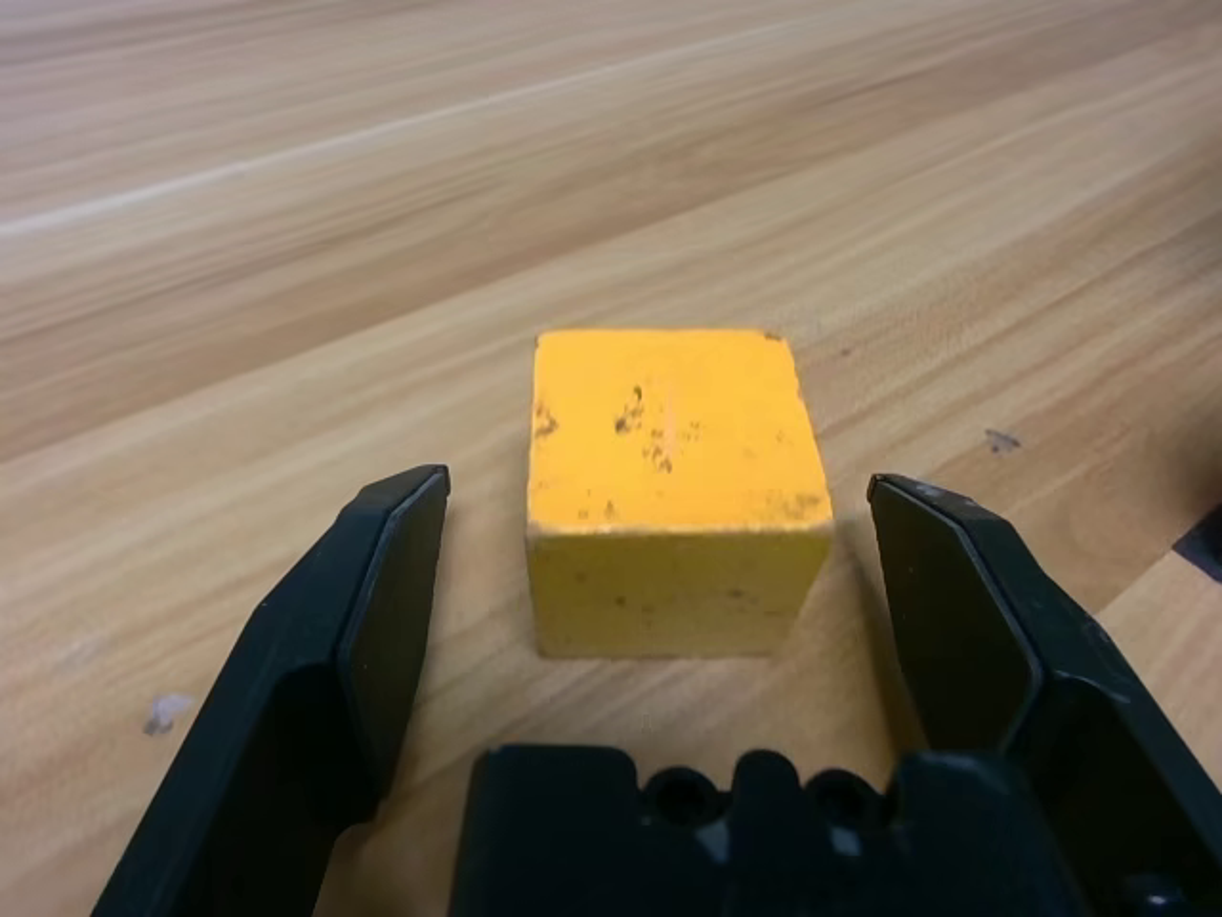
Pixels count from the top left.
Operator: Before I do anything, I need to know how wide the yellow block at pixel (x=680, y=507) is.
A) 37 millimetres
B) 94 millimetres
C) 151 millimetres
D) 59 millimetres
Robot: A
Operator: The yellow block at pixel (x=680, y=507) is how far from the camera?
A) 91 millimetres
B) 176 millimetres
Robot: A
